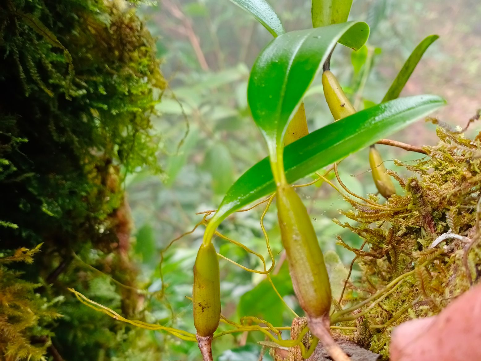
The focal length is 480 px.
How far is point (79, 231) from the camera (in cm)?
14.0
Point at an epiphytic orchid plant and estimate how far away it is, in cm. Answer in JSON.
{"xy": [299, 152], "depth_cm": 8.8}
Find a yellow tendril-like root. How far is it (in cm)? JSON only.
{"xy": [132, 321], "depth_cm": 10.0}
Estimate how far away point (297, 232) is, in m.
0.078
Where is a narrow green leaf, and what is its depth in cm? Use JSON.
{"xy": [325, 148], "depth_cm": 8.6}
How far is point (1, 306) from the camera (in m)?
0.113
